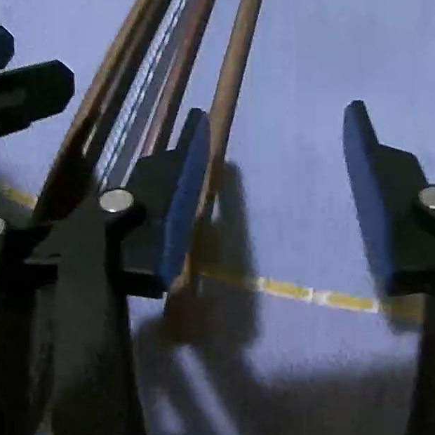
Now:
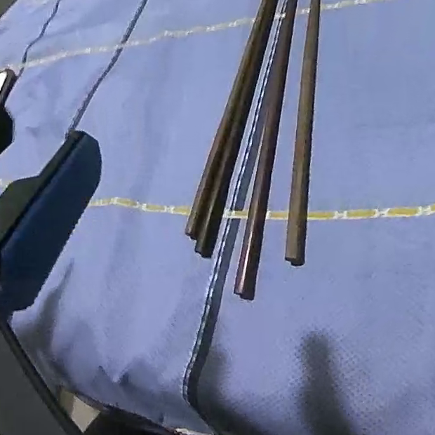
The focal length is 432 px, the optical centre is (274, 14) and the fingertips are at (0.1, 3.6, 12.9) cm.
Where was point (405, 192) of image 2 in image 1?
[357, 264]
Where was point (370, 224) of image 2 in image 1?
[300, 307]
